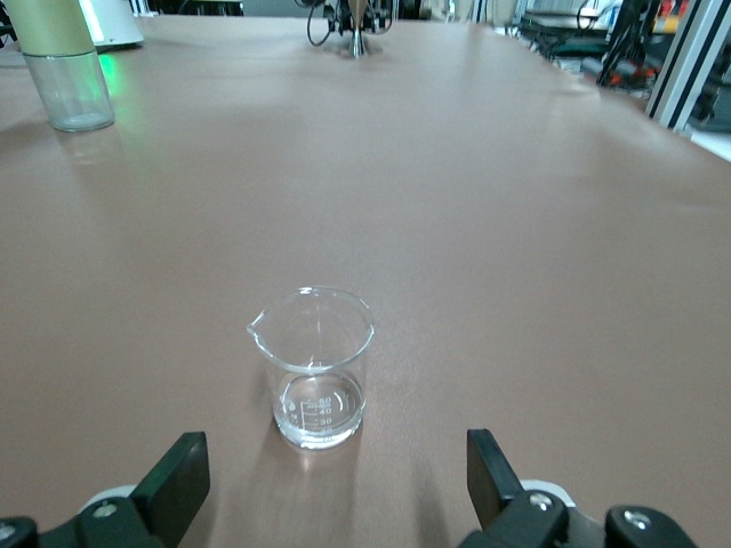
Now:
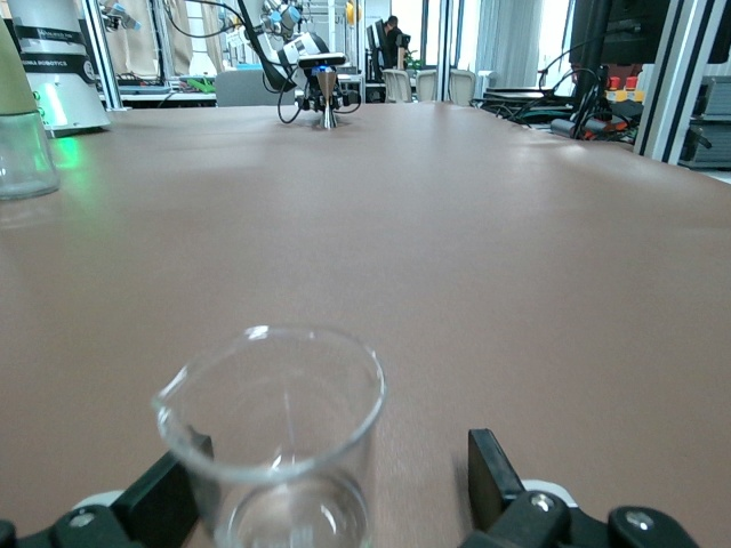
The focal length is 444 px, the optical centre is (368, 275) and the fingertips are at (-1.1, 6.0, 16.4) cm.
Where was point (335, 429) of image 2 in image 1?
[345, 347]
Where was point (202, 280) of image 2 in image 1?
[246, 225]
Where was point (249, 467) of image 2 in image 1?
[295, 365]
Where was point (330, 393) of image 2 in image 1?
[344, 324]
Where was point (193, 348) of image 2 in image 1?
[244, 284]
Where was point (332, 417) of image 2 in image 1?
[344, 339]
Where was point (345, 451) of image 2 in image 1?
[351, 362]
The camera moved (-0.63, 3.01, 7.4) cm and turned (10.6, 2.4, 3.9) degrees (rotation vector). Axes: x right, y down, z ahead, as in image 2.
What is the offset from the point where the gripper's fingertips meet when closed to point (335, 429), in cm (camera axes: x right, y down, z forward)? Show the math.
Same point in image 1: (345, 347)
Lens distortion: small, but there's too little parallax to triangulate reliably
Estimated depth ≈ 16.7 cm
Right of the camera = (x − centre x) × depth / focal length = (335 − 368) × 16.7 / 444 = -1.2 cm
Down from the camera = (y − centre y) × depth / focal length = (429 − 275) × 16.7 / 444 = 5.8 cm
From the fingertips = (right, down, depth) − fingertips = (-1.2, 5.8, 16.7) − (-1.1, 6.0, 16.4) = (-0.1, -0.2, 0.3) cm
Between the fingers? yes
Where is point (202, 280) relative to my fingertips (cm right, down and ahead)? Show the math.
Same point in image 1: (246, 225)
Lens distortion: small
With the camera's turn undone = (246, 225) rotated by (-10.6, -2.4, -3.9) degrees = (226, 316)
Parallax in y = 316 − 280 = 36 px
Pixels from centre = 316 − 275 = 41 px
Depth = (focal length × move down − pixels from centre × move ahead) / parallax = (444 × 3.01 − 41 × 7.4) / 36 = (1336.44 − 303.4) / 36 = 1033.04 / 36 = 28.7 cm
Right of the camera = (x − centre x) × depth / focal length = (202 − 368) × 28.7 / 444 = -10.7 cm
Down from the camera = (y − centre y) × depth / focal length = (280 − 275) × 28.7 / 444 = 0.3 cm
From the fingertips = (right, down, depth) − fingertips = (-10.7, 0.3, 28.7) − (-1.1, 6.0, 16.4) = (-9.6, -5.7, 12.3) cm
Between the fingers? no
